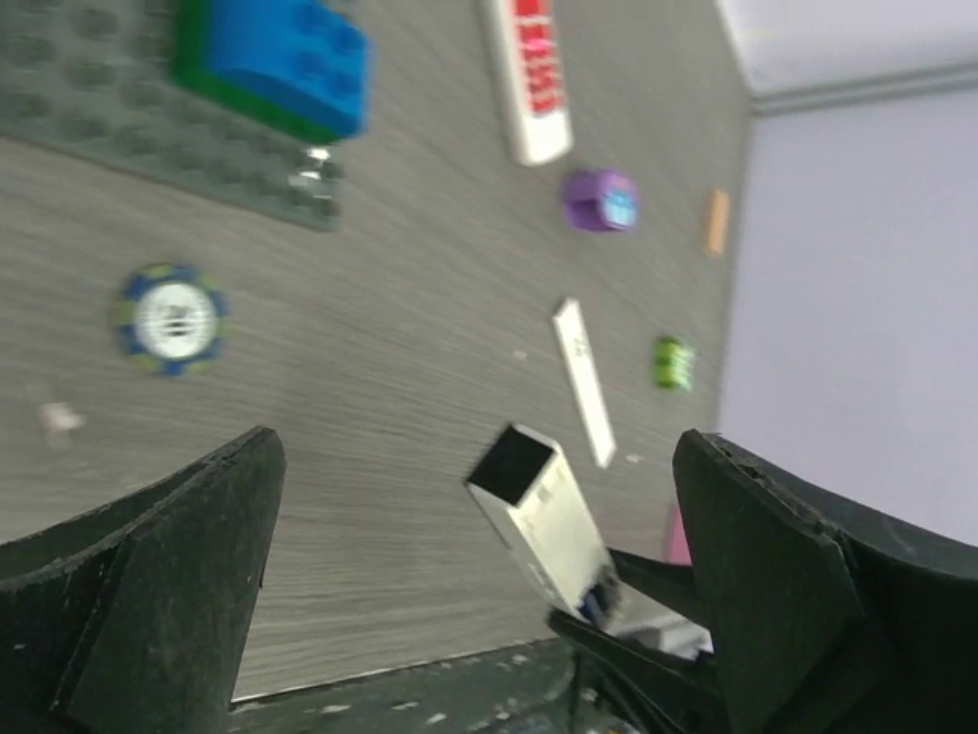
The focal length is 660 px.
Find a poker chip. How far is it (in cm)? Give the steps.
Location: (171, 309)
Edge pixels: (159, 373), (178, 264)
Apparent size = sqrt((178 - 159)^2 + (373 - 264)^2) = 111 px
Real size: about 3.9 cm
Depth = focal length * real size / apparent size = 660 * 3.9 / 111 = 23.2 cm
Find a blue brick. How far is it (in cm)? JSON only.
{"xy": [289, 49], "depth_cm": 21.5}
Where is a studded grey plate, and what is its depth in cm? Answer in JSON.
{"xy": [81, 98], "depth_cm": 19.7}
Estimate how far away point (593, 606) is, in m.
0.28
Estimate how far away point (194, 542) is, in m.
0.10
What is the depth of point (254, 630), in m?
0.27
